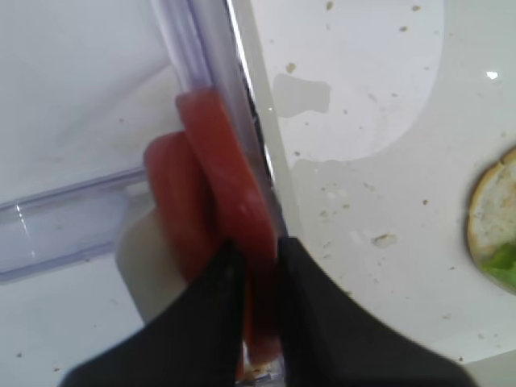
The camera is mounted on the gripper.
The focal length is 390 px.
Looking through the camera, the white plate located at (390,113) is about 162 mm away.
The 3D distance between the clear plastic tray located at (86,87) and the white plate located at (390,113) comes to 118 mm.
